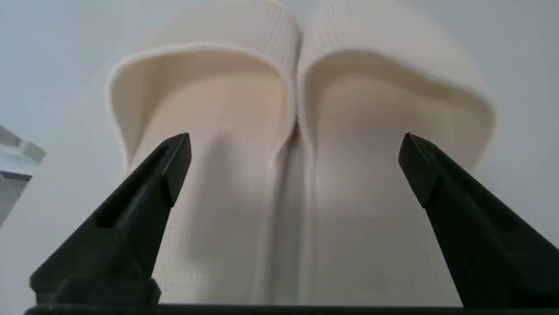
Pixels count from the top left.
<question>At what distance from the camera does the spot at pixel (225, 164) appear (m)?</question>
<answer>roughly 0.152 m</answer>
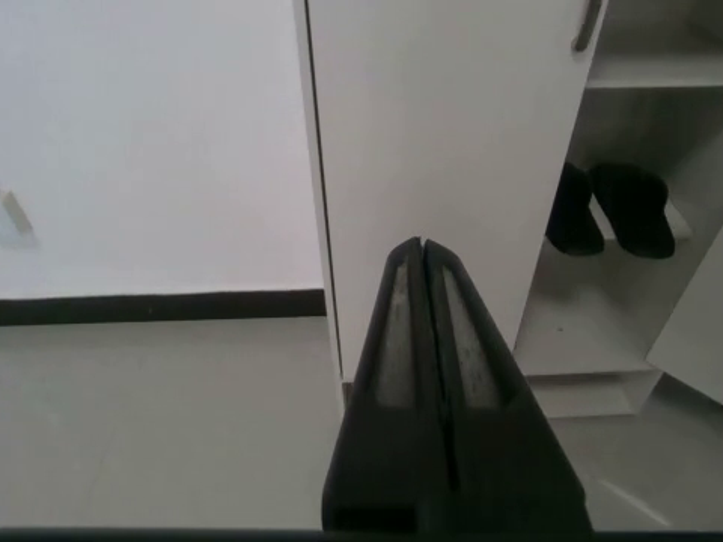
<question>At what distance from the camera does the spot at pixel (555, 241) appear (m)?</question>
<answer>roughly 0.711 m</answer>
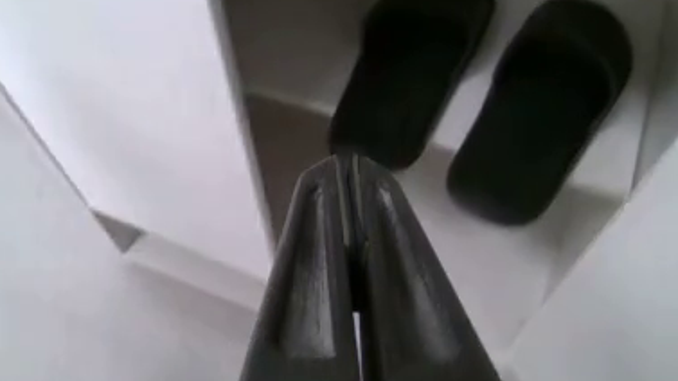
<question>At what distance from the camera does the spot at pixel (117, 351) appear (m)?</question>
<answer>roughly 0.815 m</answer>
